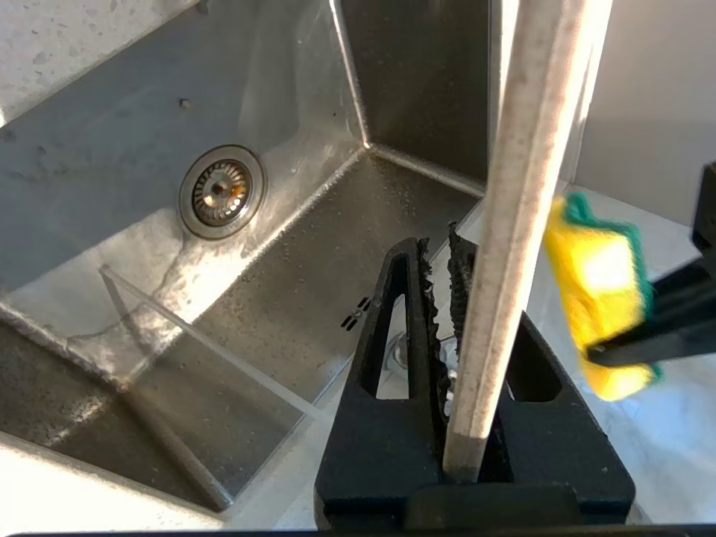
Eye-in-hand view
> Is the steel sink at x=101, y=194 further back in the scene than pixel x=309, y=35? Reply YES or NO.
NO
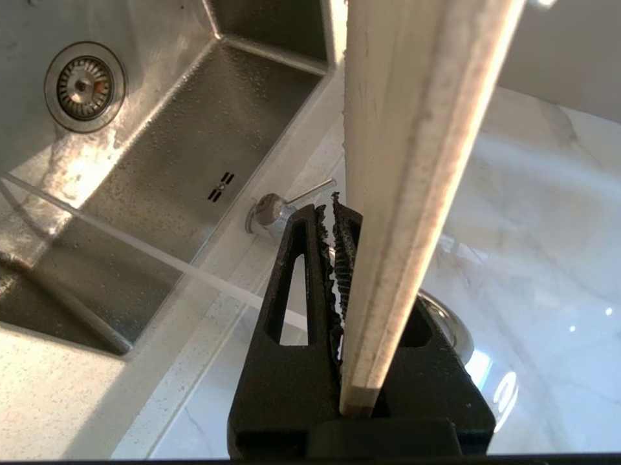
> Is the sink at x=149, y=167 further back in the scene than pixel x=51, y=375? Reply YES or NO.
YES
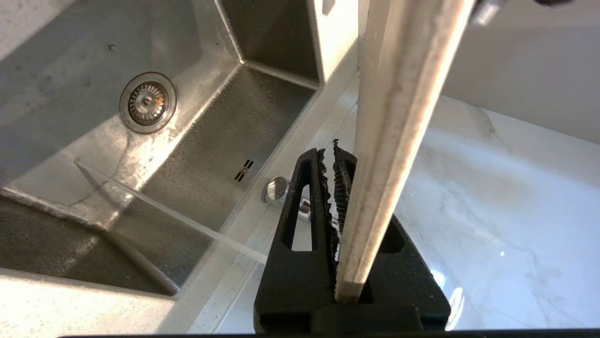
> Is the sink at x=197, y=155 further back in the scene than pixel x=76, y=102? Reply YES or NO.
YES
